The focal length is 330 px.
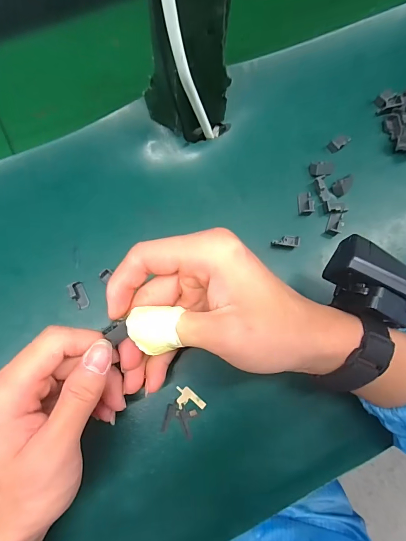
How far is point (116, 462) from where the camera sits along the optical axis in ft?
0.813

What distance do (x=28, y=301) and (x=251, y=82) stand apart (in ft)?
0.913

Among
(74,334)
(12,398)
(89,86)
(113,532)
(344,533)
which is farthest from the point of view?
(344,533)

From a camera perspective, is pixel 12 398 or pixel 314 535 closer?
pixel 12 398

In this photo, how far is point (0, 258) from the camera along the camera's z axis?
0.899 feet

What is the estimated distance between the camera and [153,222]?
0.300m

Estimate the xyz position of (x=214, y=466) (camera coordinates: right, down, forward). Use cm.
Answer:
(0.9, 15.5, 25.1)

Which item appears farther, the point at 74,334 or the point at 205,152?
the point at 205,152

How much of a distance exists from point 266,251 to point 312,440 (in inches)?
6.40

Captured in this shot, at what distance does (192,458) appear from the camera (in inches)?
9.87

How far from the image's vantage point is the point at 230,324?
16.9cm

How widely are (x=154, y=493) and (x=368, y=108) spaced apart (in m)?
0.391

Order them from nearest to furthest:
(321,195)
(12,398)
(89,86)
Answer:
(12,398) → (321,195) → (89,86)

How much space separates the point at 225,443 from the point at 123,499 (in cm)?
8.9

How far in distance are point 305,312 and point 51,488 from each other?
0.547 feet

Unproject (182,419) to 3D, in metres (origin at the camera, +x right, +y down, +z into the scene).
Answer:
(-0.016, 0.120, 0.257)

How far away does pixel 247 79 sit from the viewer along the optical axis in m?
0.320

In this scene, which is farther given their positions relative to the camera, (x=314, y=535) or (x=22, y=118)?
(x=314, y=535)

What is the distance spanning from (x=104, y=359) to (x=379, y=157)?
302mm

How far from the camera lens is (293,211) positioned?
1.003ft

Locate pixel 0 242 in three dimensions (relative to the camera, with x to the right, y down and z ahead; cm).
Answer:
(-17.0, -2.3, 27.7)

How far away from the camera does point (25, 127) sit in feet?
1.052

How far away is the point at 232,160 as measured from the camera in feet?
1.020
